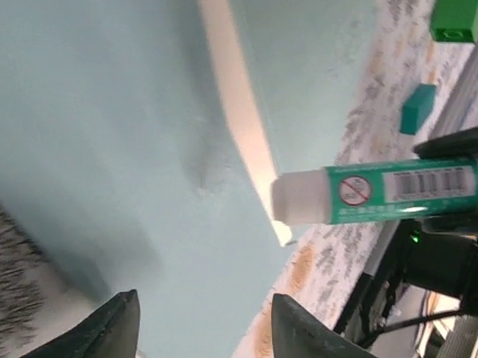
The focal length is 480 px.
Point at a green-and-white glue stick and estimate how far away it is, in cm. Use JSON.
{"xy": [413, 188], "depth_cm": 14.8}
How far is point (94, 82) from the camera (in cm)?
12.7
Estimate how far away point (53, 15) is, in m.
0.111
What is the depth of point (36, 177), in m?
0.120
